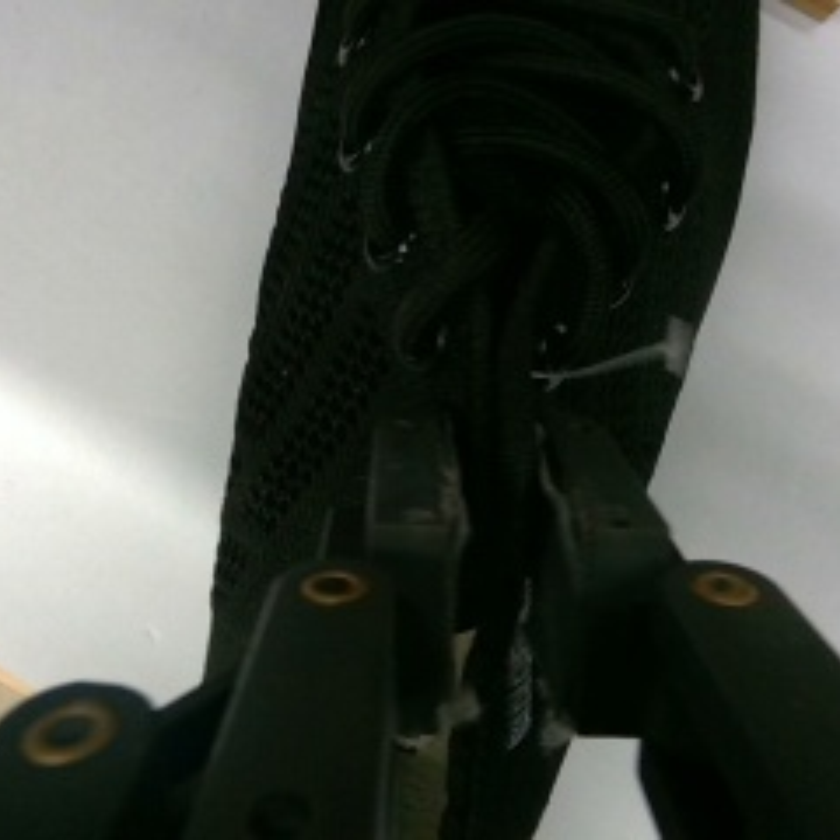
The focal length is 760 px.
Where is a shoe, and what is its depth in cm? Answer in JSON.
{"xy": [505, 215], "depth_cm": 12.4}
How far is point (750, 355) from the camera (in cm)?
19.3
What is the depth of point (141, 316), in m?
0.20
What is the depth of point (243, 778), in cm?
5.2
